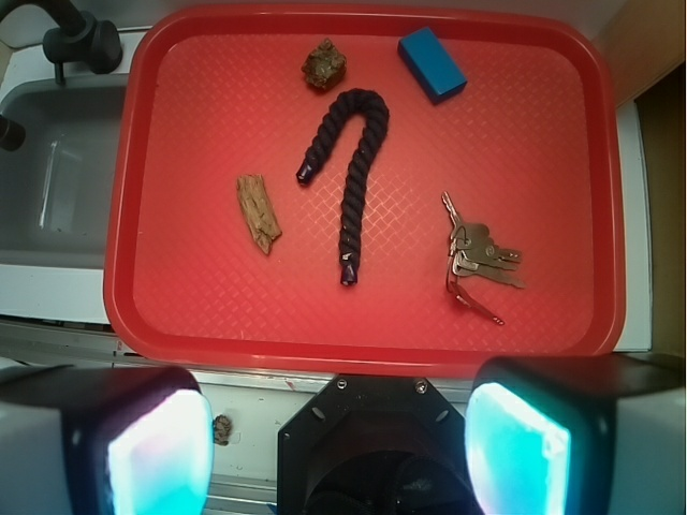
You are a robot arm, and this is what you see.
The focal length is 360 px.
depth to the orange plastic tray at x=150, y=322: 0.28m
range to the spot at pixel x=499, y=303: 0.27m
